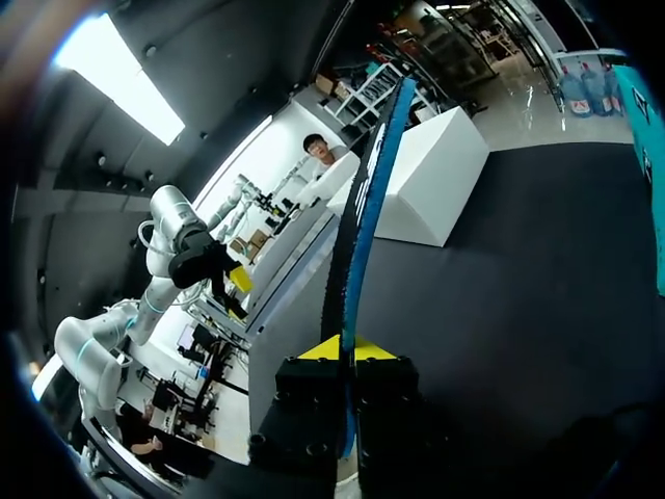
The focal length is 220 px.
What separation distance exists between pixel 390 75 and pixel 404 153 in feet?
10.32

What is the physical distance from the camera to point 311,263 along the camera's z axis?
35.53 inches

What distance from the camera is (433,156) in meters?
0.34

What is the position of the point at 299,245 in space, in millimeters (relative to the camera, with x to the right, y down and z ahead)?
(-294, -62, 1311)

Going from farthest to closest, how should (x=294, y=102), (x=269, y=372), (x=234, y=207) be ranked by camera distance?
(x=294, y=102), (x=234, y=207), (x=269, y=372)

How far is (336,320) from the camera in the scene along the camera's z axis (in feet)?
0.39

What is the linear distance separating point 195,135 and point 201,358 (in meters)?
4.50

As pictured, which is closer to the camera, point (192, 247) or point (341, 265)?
point (341, 265)

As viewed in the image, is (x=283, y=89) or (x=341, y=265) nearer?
(x=341, y=265)

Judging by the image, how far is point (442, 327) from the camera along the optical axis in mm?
280

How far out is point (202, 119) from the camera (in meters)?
2.77

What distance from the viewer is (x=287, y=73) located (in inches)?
133.72

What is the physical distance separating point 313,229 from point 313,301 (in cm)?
72.7

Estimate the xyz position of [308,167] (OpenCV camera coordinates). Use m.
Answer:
(-0.783, -1.728, 3.991)

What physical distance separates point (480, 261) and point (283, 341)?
23.92 inches

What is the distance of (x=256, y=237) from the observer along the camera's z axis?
4121 mm

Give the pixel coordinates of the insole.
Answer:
(364, 218)

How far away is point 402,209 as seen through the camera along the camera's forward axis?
0.36m
